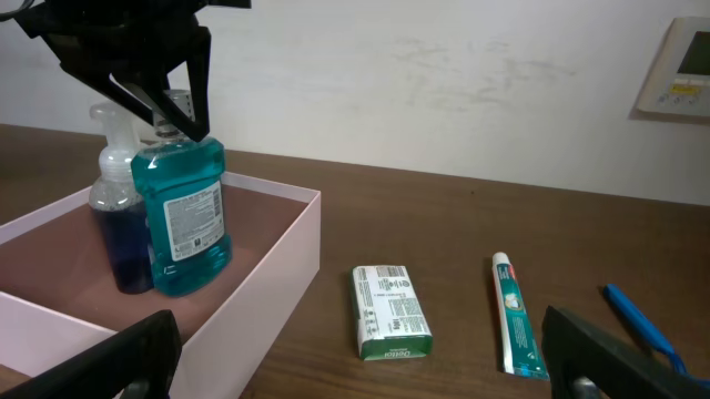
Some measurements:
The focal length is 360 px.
Guess how far the bottle at <179, 166> is from the lens. 27.7 centimetres
Exercise: find the lateral displacement from the fingertips to the bottle at <179, 166>. 13.5 centimetres left
By how much, and which way, is the green-and-white carton at <393, 328> off to the side of the gripper? 3.1 centimetres right
How far to go forward till I'm level with the green-and-white carton at <393, 328>? 14.2 centimetres
